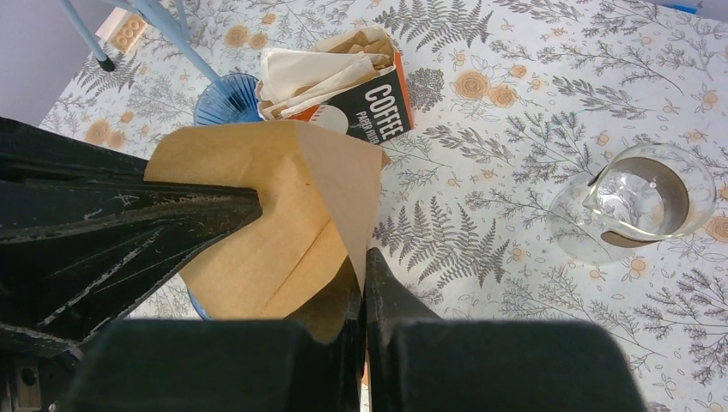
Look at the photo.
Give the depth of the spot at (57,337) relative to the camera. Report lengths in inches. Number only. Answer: 4.7
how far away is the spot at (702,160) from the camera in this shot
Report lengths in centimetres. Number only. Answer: 38.7
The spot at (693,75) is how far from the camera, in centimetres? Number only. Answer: 40.9
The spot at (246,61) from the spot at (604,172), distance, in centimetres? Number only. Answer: 48.5
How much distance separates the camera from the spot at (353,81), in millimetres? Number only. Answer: 350
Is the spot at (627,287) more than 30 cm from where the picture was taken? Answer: Yes
